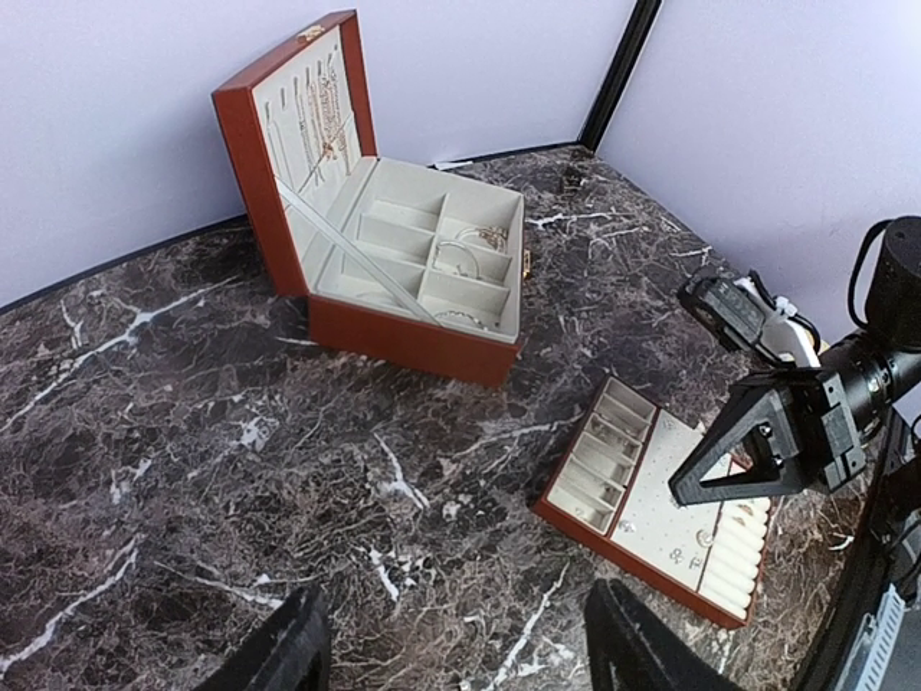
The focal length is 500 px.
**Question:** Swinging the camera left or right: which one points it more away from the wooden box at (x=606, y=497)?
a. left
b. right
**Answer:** a

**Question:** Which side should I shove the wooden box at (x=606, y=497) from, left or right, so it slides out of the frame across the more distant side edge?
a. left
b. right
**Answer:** b

